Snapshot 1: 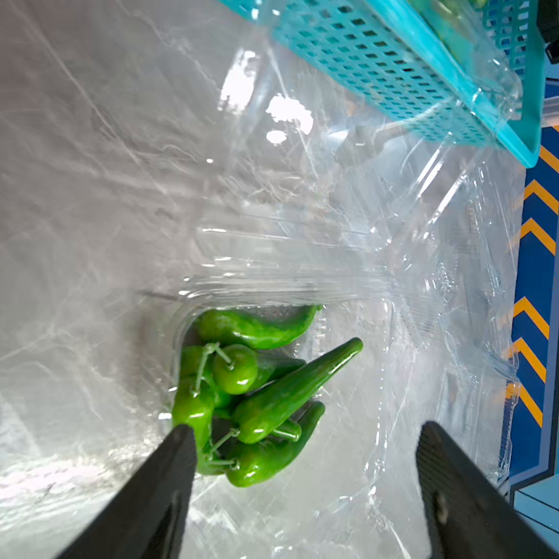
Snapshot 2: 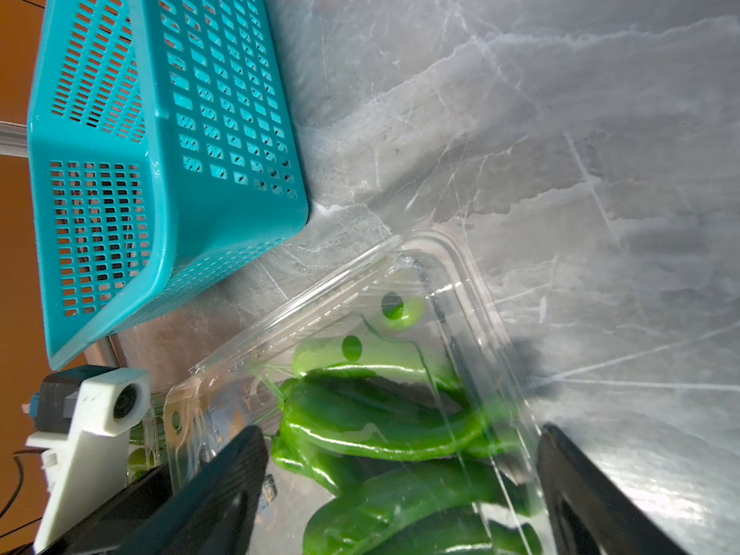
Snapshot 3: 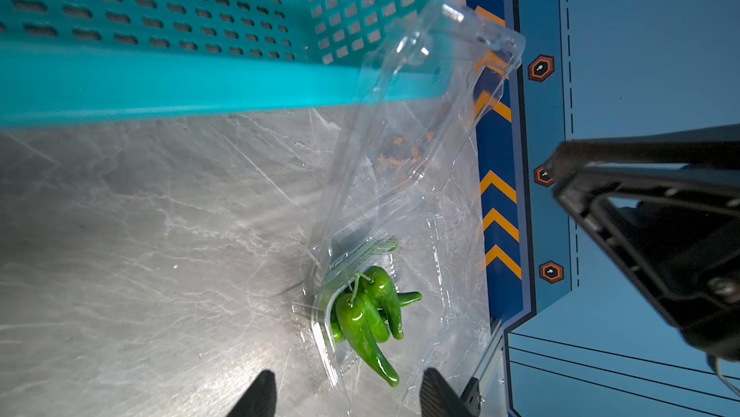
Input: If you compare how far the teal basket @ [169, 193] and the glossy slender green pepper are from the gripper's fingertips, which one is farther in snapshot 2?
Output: the teal basket
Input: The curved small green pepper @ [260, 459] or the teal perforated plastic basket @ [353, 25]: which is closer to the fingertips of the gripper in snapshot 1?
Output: the curved small green pepper
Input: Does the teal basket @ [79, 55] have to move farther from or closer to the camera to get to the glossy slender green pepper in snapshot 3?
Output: farther
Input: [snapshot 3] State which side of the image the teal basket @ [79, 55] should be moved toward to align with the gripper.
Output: right
